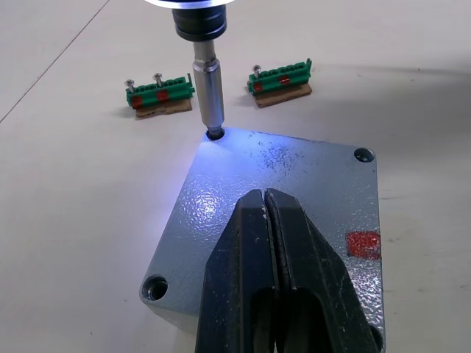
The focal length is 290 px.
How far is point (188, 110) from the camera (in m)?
0.210
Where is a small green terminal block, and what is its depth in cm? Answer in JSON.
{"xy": [291, 75], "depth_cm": 20.8}
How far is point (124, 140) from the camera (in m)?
0.194
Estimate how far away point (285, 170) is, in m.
0.114
